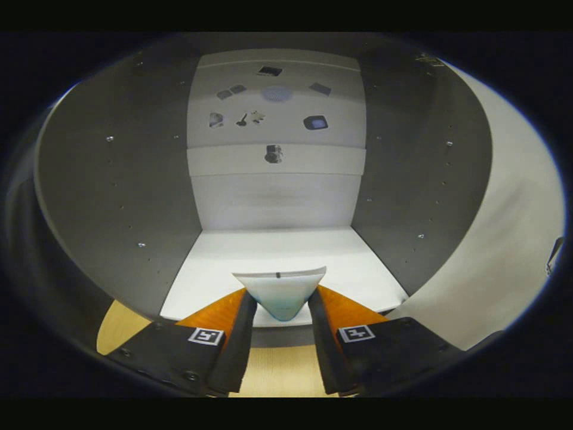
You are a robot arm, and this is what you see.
**In this picture, how far from the camera is point (194, 182)?**
Around 0.375 m

**Next, the distance between point (423, 125) and point (148, 104).**
Around 0.376 m

**Can you estimate how far point (208, 295) is from point (194, 182)?**
Around 0.263 m

**At what distance from the camera does point (419, 284) appear?**
Around 0.205 m

